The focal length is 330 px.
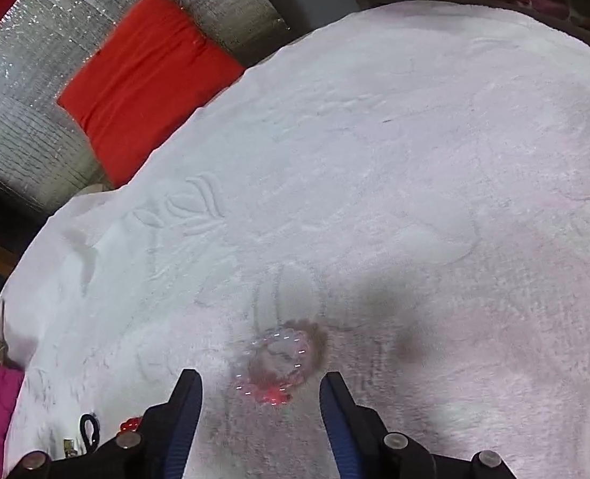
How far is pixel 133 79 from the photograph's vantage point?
63.4 centimetres

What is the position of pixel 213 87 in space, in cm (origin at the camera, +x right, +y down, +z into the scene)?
(-16.3, -33.3, 63.5)

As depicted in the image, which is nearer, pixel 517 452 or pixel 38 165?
pixel 517 452

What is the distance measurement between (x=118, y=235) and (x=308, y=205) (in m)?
0.326

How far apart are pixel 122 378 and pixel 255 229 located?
172mm

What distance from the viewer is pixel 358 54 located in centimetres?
32.8

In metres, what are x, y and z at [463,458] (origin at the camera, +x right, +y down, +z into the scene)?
(0.073, 0.084, 0.099)

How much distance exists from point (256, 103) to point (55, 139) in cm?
78.7

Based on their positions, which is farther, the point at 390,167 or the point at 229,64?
the point at 229,64

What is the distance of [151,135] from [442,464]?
735 mm

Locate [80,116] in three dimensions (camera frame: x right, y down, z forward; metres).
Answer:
(-0.546, -0.355, 0.693)

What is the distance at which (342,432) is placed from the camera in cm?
8.2

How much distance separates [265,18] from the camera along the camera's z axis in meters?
0.750

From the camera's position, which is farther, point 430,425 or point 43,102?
point 43,102

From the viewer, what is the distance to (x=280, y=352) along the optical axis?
17.3 cm

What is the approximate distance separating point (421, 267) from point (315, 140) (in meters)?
0.153

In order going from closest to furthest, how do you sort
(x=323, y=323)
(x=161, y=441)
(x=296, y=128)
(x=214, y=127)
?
(x=161, y=441)
(x=323, y=323)
(x=296, y=128)
(x=214, y=127)

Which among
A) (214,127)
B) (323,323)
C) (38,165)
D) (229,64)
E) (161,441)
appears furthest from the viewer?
(38,165)

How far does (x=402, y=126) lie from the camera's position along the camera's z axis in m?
0.222

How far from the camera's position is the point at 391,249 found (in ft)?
0.574

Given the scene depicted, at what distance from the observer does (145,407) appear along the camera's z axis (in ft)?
0.663

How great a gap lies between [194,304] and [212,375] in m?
0.062

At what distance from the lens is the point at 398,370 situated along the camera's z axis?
137mm
